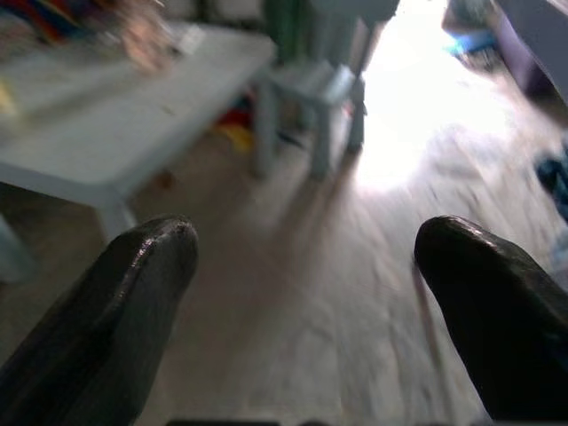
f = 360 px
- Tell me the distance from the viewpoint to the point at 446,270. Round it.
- 9 cm
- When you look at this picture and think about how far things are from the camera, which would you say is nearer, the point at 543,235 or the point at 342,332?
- the point at 342,332
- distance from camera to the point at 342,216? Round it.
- 113 cm
